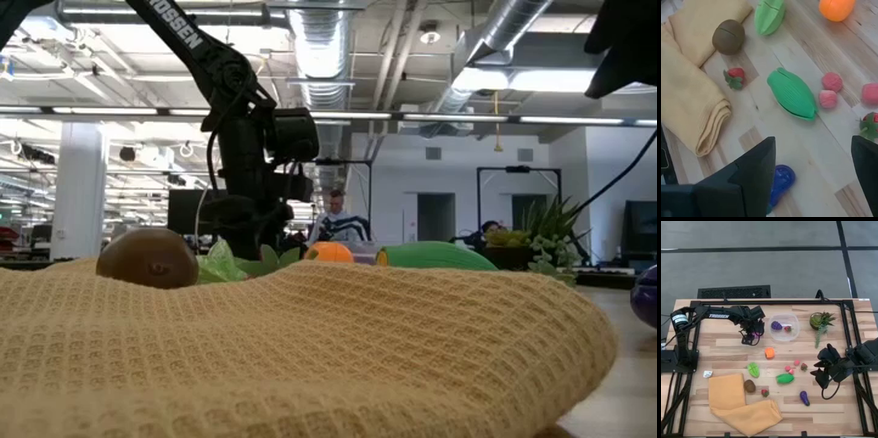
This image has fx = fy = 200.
| the yellow cloth at pixel column 686, row 78 horizontal offset from tool tip (centimetres) | left 22.4 |
| the yellow cloth at pixel column 686, row 78 ahead of fingertips along the approach axis (centimetres) | 28.1 |
